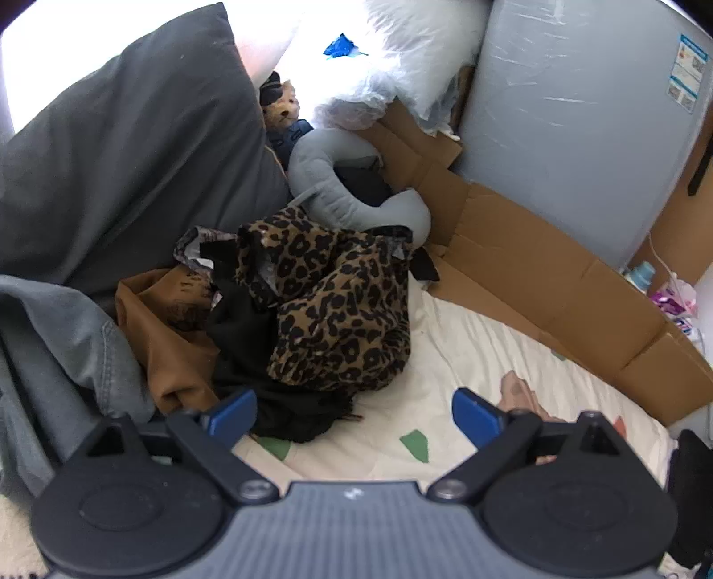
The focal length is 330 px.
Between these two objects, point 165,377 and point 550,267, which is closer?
point 165,377

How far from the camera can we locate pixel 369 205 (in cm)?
58.7

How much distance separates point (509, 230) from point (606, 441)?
620mm

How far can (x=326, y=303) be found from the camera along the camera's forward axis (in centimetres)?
34.3

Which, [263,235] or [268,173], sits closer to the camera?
[263,235]

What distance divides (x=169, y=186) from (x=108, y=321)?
0.203 metres

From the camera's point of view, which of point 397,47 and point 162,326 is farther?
point 397,47

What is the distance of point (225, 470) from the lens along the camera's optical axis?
64 millimetres

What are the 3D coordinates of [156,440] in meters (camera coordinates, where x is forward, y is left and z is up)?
(0.078, 0.058, -0.038)

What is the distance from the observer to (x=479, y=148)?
573mm

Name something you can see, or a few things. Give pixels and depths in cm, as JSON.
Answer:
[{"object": "dark pillow", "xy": [134, 156], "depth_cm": 31.6}, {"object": "leopard-print garment", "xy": [338, 312], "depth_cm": 34.0}, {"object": "brown garment", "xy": [168, 338], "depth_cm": 33.2}, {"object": "grey neck pillow", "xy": [338, 187], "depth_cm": 54.0}]

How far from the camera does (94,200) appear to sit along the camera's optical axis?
0.992 feet

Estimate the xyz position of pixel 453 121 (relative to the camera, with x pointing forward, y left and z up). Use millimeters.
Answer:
(561, -200, 383)

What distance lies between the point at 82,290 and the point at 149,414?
7.65 inches

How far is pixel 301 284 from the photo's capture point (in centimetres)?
37.8

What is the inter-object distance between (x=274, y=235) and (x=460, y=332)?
39.0cm

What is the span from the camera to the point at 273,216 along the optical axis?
372 mm

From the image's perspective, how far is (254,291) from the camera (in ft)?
1.229
